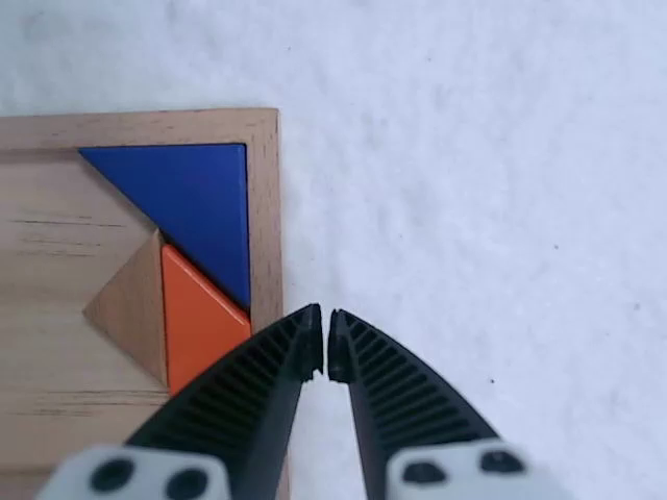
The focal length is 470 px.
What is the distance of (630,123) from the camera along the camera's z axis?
14.5 cm

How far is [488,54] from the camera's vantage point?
0.14 m

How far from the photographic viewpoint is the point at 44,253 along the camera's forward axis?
0.15 m

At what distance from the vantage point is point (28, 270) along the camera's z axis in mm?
146

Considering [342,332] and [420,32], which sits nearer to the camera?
[342,332]

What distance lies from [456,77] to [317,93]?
0.140 ft

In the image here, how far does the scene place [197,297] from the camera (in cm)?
13.8

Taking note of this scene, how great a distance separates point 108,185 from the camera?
14.3cm

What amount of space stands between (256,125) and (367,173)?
0.04 metres

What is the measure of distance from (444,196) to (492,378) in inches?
2.41

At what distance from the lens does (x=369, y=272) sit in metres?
0.15

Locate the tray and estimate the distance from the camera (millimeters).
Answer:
(265, 208), 138 millimeters

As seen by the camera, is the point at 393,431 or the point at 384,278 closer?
the point at 393,431

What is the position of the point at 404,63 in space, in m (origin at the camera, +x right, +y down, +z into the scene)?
(0.018, -0.057, 0.143)

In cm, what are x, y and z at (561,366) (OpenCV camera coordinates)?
(7.0, 3.8, 15.3)

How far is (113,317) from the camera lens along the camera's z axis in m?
0.14

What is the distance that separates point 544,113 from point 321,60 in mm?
70

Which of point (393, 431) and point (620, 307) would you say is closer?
point (393, 431)
